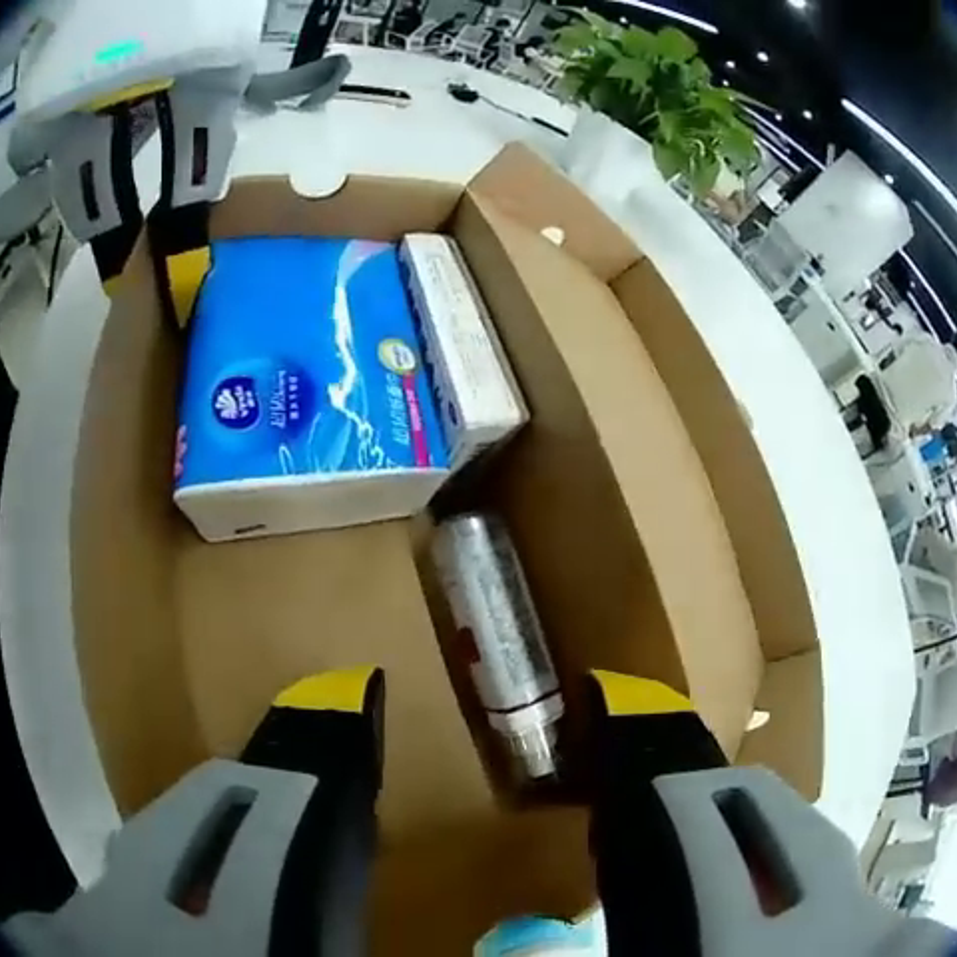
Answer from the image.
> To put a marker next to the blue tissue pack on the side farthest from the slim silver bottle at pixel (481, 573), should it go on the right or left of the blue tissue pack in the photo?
left
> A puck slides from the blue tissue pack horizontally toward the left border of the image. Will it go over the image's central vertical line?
no
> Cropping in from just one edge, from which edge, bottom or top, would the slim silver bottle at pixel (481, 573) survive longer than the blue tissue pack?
top
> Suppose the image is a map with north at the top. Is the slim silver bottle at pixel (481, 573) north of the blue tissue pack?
no
